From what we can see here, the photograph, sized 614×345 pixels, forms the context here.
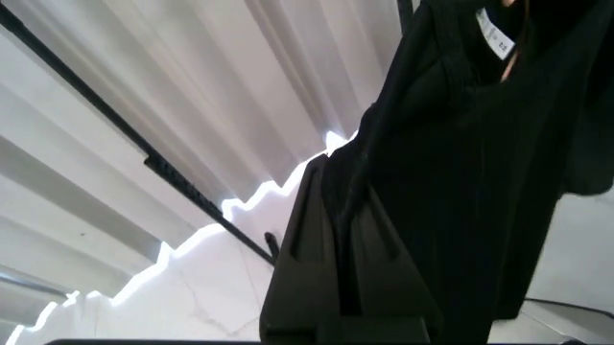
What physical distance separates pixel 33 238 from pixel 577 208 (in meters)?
1.94

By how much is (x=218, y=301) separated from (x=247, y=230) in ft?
1.05

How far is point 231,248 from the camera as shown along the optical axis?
55.18 inches

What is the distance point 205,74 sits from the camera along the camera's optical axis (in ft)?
3.67

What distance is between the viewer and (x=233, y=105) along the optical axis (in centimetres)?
123.8

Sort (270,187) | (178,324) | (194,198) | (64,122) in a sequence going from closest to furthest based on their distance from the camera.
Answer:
(194,198), (64,122), (178,324), (270,187)

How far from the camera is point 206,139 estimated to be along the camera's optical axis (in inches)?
50.39

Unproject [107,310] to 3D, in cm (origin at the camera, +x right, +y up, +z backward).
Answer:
(-91.8, -62.6, -142.7)

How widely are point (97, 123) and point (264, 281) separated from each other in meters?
0.84

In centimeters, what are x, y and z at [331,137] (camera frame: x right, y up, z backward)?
(12.2, 18.5, -153.4)

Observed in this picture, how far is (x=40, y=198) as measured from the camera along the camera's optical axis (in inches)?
43.46

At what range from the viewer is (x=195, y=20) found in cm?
100.1

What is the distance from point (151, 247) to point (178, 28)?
39.23 inches

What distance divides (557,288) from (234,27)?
129.8cm

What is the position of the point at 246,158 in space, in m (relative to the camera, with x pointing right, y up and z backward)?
(-0.272, 0.076, -1.411)

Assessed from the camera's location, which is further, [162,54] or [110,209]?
[110,209]

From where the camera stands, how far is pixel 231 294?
127.4cm

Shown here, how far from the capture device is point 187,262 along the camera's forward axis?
1441 mm

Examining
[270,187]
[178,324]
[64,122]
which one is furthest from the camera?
[270,187]

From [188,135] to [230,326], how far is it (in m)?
0.76

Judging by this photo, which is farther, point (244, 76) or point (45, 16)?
point (244, 76)

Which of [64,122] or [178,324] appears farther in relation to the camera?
[178,324]

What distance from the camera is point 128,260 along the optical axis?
1.42 m
